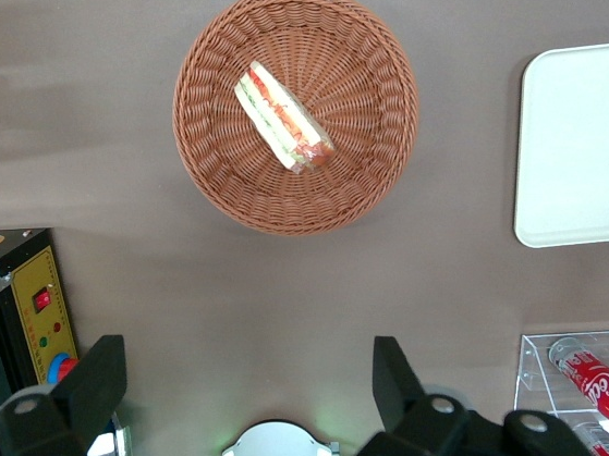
Vertical misalignment, gripper frame, to the woven basket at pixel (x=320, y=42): how much and which way in cm? Answer in a sentence.
=> Relative to where the jaws point in the wrist view, the woven basket is 19.2 centimeters up.
Which way is the woven basket from the gripper, left or right? Answer in a sentence.
=> The lateral correction needed for the woven basket is to the right.
Advance the TCP 80 centimeters along its approach direction: would it remain short of the woven basket? Yes or no?
=> no
